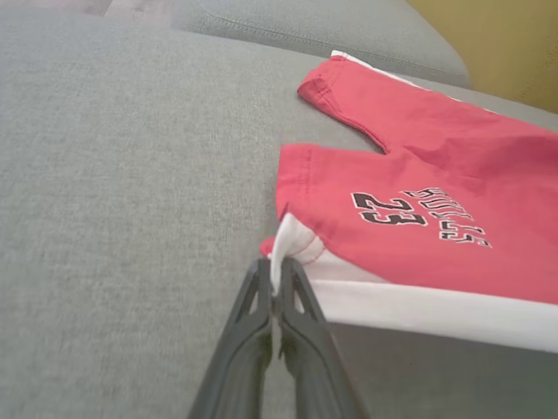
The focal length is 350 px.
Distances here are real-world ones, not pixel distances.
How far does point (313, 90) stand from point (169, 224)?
0.618 ft

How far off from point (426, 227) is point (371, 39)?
53.5 centimetres

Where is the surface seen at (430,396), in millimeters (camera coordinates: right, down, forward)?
(73, 90, 158)

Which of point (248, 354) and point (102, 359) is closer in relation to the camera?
point (248, 354)

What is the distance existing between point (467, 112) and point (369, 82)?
0.091 metres

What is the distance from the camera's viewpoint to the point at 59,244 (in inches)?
6.27

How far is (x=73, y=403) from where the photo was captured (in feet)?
0.398

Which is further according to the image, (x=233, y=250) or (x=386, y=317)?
(x=233, y=250)

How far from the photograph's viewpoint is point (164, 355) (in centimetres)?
13.9

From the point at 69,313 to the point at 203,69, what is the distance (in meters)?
0.234

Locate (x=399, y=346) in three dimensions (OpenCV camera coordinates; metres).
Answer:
(0.061, 0.069, 0.169)

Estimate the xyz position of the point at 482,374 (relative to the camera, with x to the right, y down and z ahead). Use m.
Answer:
(0.106, 0.085, 0.172)

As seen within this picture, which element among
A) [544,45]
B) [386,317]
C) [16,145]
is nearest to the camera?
[386,317]

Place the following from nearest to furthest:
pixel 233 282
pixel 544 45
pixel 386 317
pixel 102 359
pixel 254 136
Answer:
pixel 386 317, pixel 102 359, pixel 233 282, pixel 254 136, pixel 544 45

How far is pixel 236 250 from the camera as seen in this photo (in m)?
0.180

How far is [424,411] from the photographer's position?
0.153 metres

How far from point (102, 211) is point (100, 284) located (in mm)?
42

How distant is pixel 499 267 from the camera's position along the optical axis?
0.153 meters

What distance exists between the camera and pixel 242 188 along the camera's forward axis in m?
0.211

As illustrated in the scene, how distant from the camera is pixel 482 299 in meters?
0.109

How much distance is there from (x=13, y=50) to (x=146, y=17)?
3.971 ft

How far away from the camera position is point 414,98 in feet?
1.007

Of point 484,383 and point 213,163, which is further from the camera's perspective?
point 213,163
